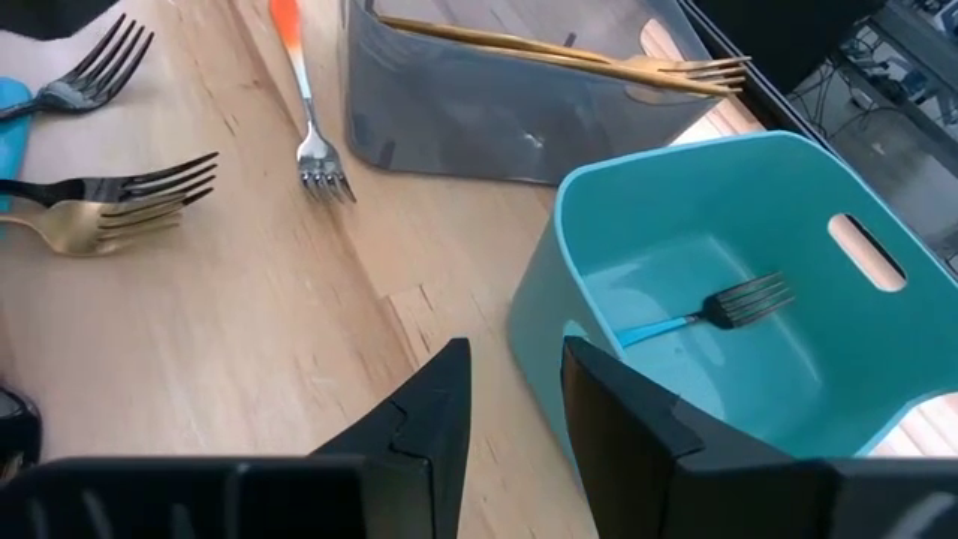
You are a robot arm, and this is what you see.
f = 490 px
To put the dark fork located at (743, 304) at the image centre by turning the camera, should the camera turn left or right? right
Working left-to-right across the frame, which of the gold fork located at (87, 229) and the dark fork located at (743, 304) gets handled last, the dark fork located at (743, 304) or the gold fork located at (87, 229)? the dark fork
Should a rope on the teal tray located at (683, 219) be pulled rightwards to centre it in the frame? no
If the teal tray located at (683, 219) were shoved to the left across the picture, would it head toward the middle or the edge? the middle
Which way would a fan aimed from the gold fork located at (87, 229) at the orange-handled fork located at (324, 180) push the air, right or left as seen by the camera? right
